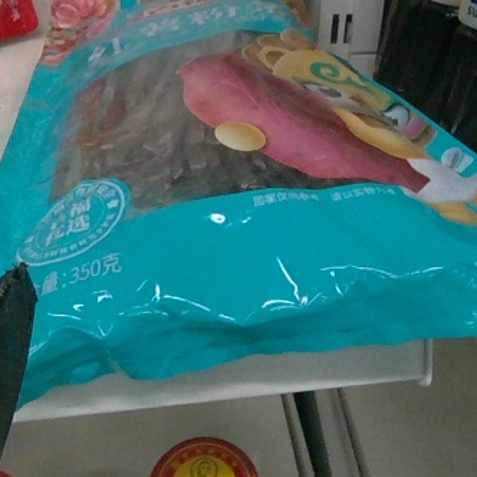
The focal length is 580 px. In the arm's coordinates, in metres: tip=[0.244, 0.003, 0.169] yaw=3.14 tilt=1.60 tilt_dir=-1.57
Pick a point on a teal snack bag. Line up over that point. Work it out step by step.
Teal snack bag: pixel (246, 194)
Where the gripper would land: below the image
Gap right in the image: about 0.002 m
Gap up in the image: about 0.091 m
Image right, in the arm's axes = (cos(yaw), sin(yaw)) = (cos(3.14), sin(3.14)) = (-1.000, 0.002)
Image up, in the arm's axes = (-sin(yaw), cos(yaw)) = (-0.002, -1.000)
Move = gap right * image right + gap up * image up = 0.002 * (-1.000, 0.002) + 0.091 * (-0.002, -1.000) = (-0.002, -0.091) m
Target = tip + move = (0.244, 0.003) + (-0.002, -0.091) = (0.242, -0.088) m
Distance to move = sqrt((-0.002)^2 + (-0.091)^2) = 0.091 m
Lined up before the move (within 0.02 m)? 0.091 >= 0.02, so no
